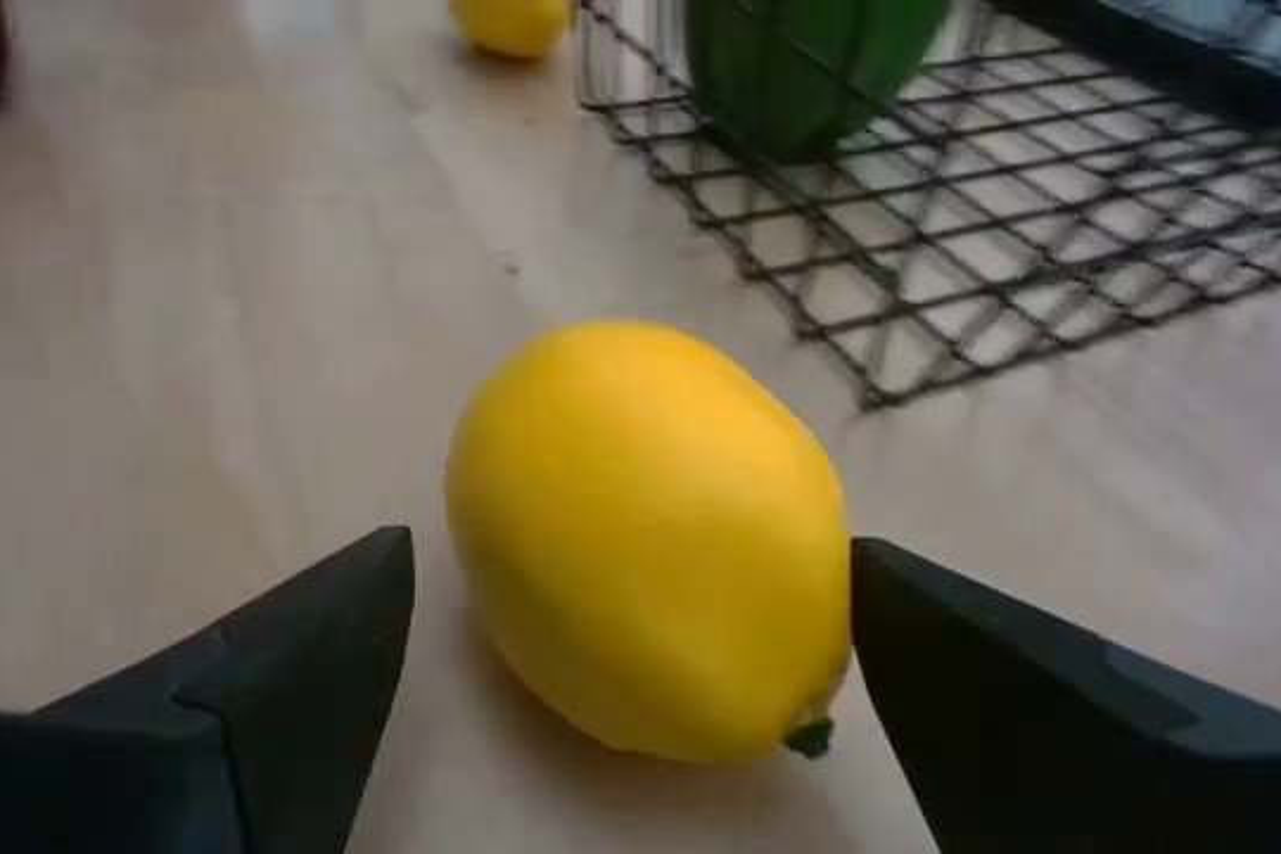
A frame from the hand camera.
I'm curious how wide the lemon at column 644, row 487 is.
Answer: About 5.4 cm across.
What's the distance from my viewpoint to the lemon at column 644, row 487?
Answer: 9.5 cm, roughly.
